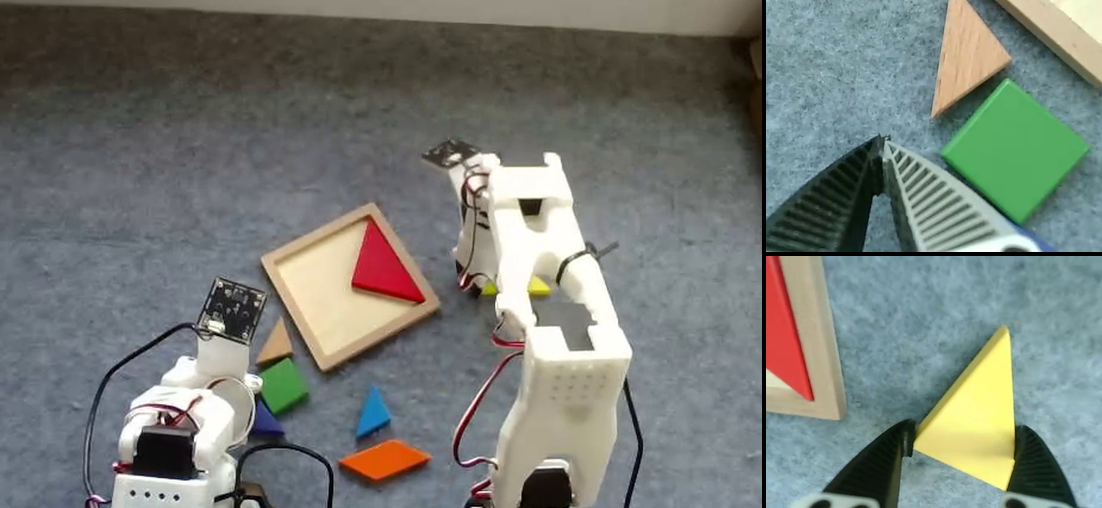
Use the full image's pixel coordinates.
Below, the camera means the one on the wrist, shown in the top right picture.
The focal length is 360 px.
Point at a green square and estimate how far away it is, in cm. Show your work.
Position in the image: (1015, 151)
Edge pixels: (971, 114), (1055, 187)
Size in the image = sqrt((1055 - 971)^2 + (187 - 114)^2) = 111 px
Real size ≈ 3.4 cm
Depth = focal length * real size / size in the image = 360 * 3.4 / 111 = 11.0 cm
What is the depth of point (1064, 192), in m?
0.123
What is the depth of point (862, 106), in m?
0.133
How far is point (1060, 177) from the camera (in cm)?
11.3
